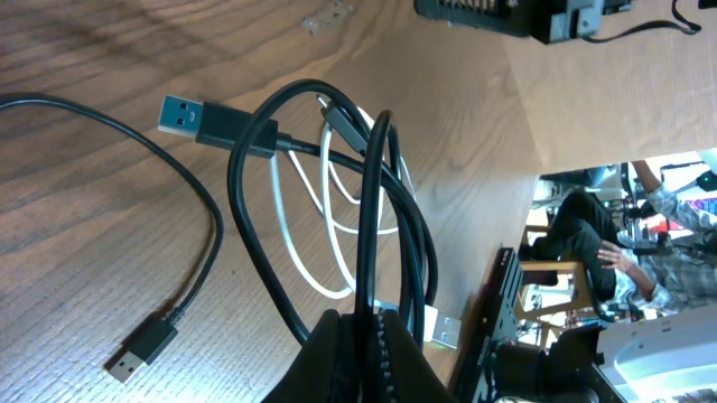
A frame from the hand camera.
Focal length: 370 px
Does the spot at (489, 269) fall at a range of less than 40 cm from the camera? no
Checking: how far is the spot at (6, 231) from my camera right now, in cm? 16.3 cm
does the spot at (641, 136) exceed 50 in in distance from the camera no
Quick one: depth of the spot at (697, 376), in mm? 319 mm
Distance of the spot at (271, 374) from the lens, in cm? 25.7 cm
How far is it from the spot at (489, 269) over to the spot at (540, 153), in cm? 42.3 cm
